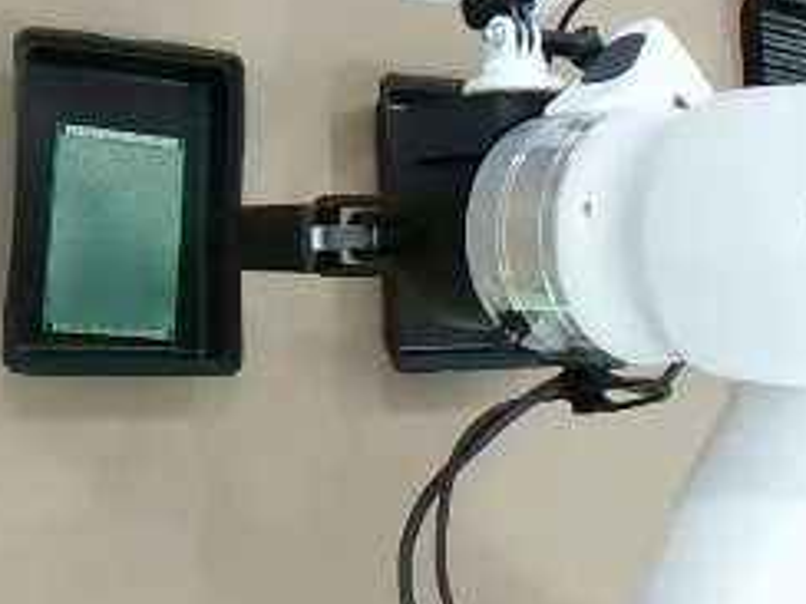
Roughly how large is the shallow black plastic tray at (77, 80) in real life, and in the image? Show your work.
Real size ≈ 19.0 cm
Opposite edges: (121, 375), (126, 42)
Apparent size = √((126 - 121)² + (375 - 42)²) = 333 px
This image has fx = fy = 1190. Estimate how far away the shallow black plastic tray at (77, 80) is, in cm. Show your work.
Depth = focal length × real size / apparent size = 1190 × 19.0 / 333 = 67.9 cm
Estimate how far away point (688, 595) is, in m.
0.353
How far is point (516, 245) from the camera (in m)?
0.387
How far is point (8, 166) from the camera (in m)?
0.652
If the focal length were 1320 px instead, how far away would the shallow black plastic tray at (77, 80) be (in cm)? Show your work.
Depth = focal length × real size / apparent size = 1320 × 19.0 / 333 = 75.3 cm
